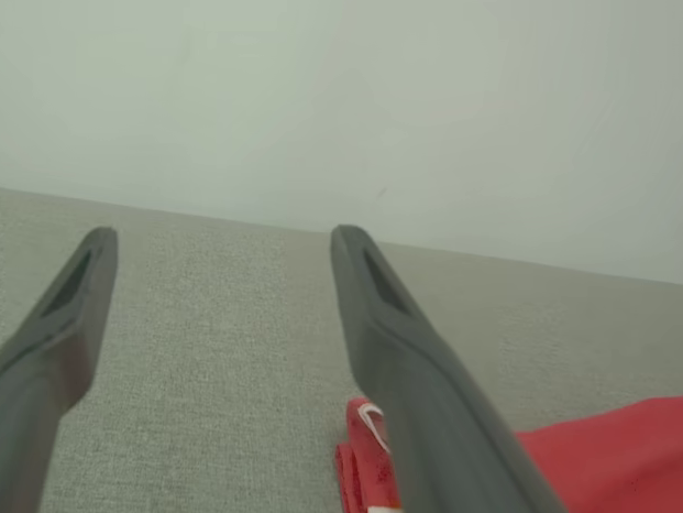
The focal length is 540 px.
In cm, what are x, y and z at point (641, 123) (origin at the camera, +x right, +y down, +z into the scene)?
(36.2, -16.4, 72.5)

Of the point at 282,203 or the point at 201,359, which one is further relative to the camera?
the point at 282,203

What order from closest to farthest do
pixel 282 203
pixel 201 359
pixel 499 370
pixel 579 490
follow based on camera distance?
1. pixel 579 490
2. pixel 201 359
3. pixel 499 370
4. pixel 282 203

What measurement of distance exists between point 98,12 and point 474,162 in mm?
473

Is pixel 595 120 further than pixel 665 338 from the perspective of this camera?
Yes

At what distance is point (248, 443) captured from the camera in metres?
0.253

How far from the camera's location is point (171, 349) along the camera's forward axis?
288 millimetres

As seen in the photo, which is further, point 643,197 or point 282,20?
point 643,197

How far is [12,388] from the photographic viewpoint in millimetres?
62

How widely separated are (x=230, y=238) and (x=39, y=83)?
0.300 metres

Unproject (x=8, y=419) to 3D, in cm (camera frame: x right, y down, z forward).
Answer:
(-4.0, 2.1, 5.9)

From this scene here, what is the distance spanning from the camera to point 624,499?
0.257 m

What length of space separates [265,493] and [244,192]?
44.9 centimetres

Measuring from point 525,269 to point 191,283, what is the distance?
0.345 m

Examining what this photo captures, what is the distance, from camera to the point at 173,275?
1.164 ft

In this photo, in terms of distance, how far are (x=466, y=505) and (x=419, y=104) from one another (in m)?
0.617

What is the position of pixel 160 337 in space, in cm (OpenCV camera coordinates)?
(-10.3, 4.7, 29.5)

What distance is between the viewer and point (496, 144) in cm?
69.0

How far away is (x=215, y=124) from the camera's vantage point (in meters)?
0.588

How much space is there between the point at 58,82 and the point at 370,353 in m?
0.571

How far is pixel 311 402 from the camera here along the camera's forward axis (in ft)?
0.949

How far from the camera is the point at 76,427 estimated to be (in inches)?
8.95

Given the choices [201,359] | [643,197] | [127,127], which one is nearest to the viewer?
[201,359]
